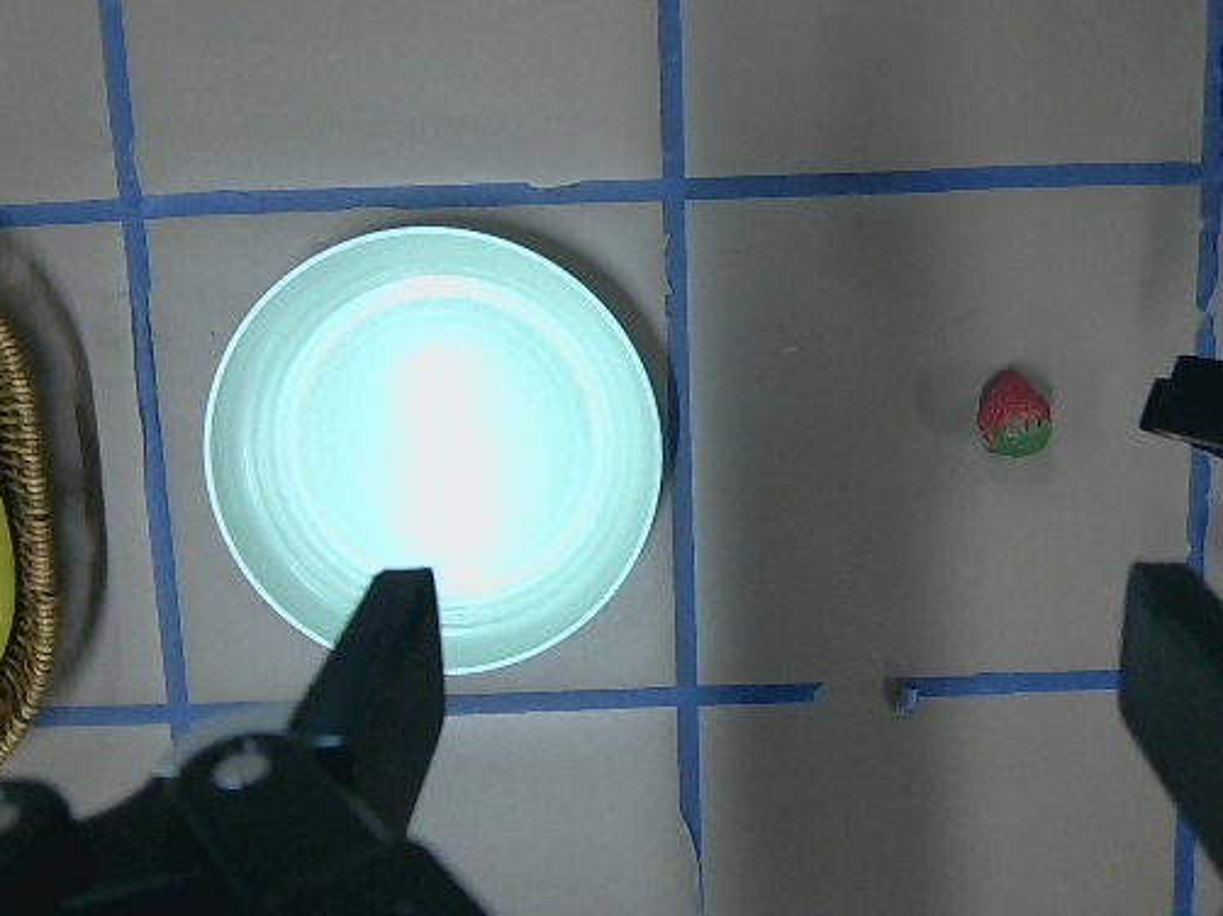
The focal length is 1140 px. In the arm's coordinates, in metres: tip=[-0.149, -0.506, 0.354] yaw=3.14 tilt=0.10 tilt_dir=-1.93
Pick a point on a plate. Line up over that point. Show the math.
Plate: pixel (429, 403)
Where the gripper would land: (713, 327)
Offset right in the picture: about -0.126 m
Offset up in the picture: about -0.030 m
Picture right, in the arm's axes = (cos(yaw), sin(yaw)) = (cos(3.14), sin(3.14)) = (-1.000, 0.002)
Picture up, in the arm's axes = (-sin(yaw), cos(yaw)) = (-0.002, -1.000)
Move = offset right * picture right + offset up * picture up = -0.126 * (-1.000, 0.002) + (-0.030) * (-0.002, -1.000) = (0.126, 0.030) m
Goal = tip + move = (-0.149, -0.506) + (0.126, 0.030) = (-0.023, -0.476) m
Length of the move = sqrt(0.126^2 + 0.030^2) = 0.130 m
Lined up to begin with (within 0.02 m)? 0.130 >= 0.02, so no
